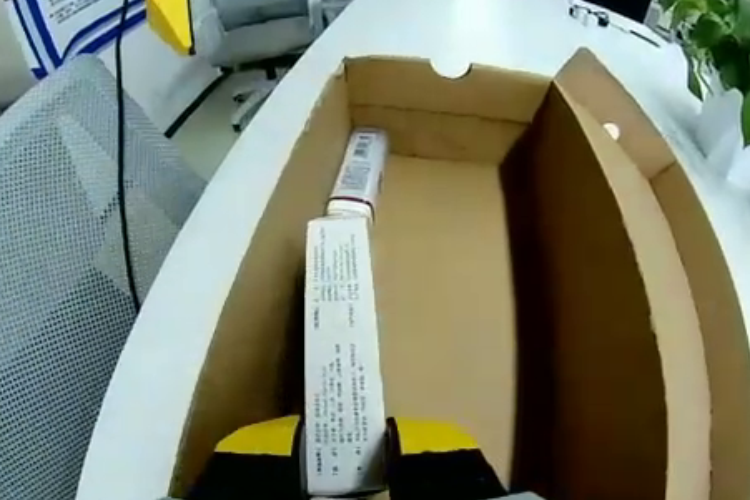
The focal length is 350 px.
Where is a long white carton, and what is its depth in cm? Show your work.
Position in the image: (341, 361)
Opposite edges: (305, 357), (378, 357)
Size in pixels = 378 - 305 = 73 px
Actual size ≈ 2.7 cm
Depth = focal length · actual size / size in pixels = 350 · 2.7 / 73 = 12.9 cm
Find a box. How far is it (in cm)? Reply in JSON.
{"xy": [561, 319], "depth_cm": 16.1}
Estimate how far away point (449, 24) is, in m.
0.502
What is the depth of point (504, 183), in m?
0.252
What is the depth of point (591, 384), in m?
0.120
